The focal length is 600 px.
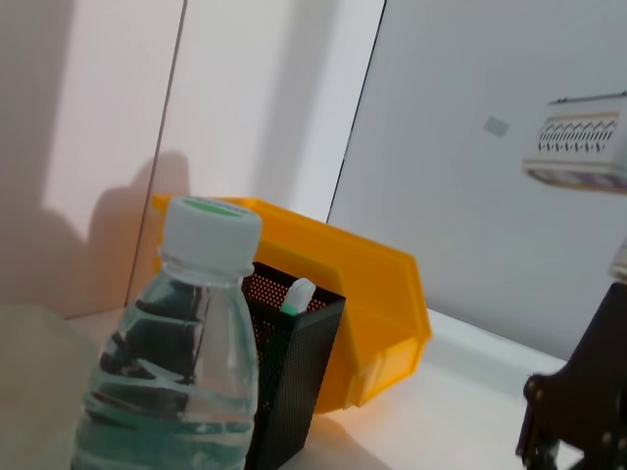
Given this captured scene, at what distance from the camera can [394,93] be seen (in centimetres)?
84.4

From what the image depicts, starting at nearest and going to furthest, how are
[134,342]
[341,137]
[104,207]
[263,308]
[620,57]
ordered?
1. [134,342]
2. [263,308]
3. [104,207]
4. [620,57]
5. [341,137]

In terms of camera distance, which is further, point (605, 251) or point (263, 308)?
point (605, 251)

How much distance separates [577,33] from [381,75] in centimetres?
25.2

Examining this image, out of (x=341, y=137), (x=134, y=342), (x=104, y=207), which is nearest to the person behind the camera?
(x=134, y=342)

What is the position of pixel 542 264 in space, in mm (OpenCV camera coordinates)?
(308, 35, 788)

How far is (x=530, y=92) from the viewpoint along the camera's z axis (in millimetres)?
776

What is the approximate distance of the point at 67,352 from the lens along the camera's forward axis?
355 millimetres

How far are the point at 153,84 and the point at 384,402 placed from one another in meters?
0.326

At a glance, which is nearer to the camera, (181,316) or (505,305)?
(181,316)

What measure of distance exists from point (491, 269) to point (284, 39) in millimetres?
413

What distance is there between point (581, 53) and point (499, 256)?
27.3cm

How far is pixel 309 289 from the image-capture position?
0.319 meters

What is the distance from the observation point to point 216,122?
58.1 cm

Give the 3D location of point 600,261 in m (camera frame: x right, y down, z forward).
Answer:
(0.371, 0.030, 0.763)

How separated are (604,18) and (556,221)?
254 millimetres

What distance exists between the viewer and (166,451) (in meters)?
0.190

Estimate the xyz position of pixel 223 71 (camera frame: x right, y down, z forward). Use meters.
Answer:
(-0.078, -0.157, 0.565)

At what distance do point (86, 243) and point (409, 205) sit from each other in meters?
0.490

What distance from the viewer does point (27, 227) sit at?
435 mm

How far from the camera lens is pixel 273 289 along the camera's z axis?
40.4cm

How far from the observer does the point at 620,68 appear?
0.733 meters

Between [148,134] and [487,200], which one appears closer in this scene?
[148,134]
